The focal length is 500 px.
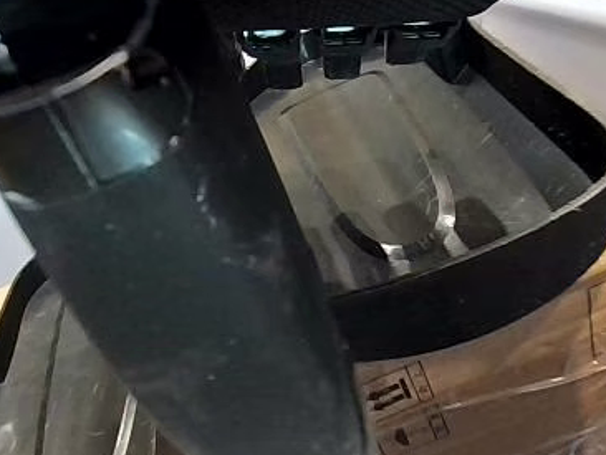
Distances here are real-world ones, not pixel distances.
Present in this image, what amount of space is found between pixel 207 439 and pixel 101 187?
48 millimetres

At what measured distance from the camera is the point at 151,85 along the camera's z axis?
0.06 metres

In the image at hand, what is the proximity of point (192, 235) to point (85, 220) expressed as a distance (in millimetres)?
13

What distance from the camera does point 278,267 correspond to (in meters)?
0.07

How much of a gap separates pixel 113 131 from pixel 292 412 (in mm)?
55

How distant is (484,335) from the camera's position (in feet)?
0.47

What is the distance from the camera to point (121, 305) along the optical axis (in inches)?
2.67

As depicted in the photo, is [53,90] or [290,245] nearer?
[53,90]

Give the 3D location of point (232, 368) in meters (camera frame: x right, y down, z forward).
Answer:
(-0.011, 0.021, 0.077)

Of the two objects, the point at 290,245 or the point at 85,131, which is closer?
the point at 85,131

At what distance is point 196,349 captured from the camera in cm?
7.4

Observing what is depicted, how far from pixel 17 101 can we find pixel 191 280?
0.03 m

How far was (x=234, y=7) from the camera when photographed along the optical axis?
6.3 cm

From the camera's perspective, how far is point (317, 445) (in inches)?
3.62

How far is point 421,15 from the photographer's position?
6.8 cm

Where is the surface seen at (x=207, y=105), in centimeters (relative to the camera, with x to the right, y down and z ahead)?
(-1.2, -1.6, 6.3)

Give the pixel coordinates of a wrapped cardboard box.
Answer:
[510,373]
